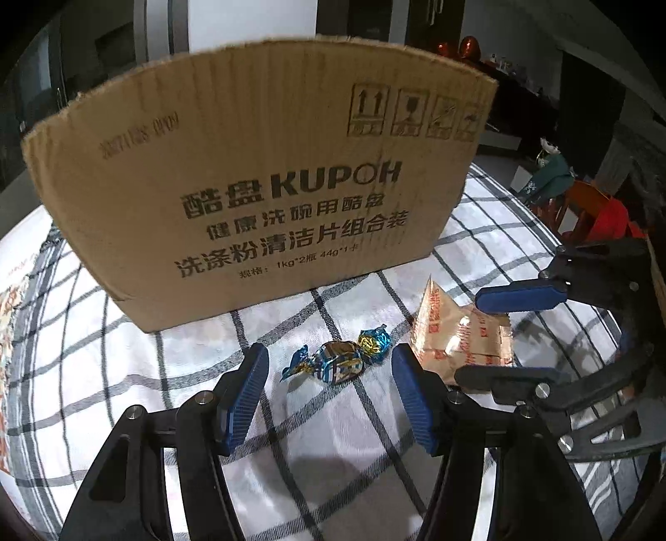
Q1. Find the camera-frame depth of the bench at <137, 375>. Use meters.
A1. 0.123 m

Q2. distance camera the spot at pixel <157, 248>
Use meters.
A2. 0.099 m

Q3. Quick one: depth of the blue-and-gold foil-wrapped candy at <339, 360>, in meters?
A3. 0.131 m

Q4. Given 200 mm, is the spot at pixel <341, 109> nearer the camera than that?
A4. yes

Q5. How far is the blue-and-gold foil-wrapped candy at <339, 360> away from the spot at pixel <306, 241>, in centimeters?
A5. 6.6 cm

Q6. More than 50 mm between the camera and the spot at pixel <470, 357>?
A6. yes

